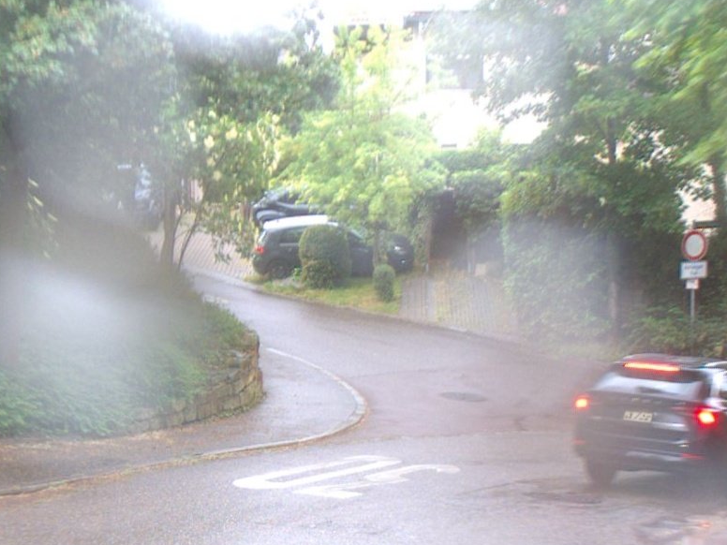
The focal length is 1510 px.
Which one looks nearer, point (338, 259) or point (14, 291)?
point (14, 291)

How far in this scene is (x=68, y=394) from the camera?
57.5 ft

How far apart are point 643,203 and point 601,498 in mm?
15507

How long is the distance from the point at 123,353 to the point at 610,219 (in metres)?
14.8

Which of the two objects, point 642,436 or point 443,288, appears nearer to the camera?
point 642,436

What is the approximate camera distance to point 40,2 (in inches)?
574

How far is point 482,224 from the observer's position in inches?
1549

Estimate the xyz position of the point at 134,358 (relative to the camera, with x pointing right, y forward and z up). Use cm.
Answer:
(-298, 1948, -106)

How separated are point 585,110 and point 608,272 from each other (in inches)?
193

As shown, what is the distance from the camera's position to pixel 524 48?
31723 millimetres

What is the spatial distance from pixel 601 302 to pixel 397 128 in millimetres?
8082

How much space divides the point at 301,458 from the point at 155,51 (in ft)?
17.2

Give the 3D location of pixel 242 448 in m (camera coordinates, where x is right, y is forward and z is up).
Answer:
(-1.42, 17.59, -1.96)

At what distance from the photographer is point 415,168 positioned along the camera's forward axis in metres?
38.1

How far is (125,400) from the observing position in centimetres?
1872

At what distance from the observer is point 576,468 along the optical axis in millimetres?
16740

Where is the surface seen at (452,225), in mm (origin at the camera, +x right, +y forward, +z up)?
(2408, 41262, 1220)

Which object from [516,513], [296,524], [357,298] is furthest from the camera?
[357,298]

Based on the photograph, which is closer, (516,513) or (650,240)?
(516,513)

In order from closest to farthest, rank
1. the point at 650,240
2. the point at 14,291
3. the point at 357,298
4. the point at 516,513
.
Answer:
the point at 516,513 → the point at 14,291 → the point at 650,240 → the point at 357,298

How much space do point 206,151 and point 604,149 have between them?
14.9 metres

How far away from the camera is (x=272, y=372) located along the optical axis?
26.6m

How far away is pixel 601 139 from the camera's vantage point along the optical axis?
35099 millimetres
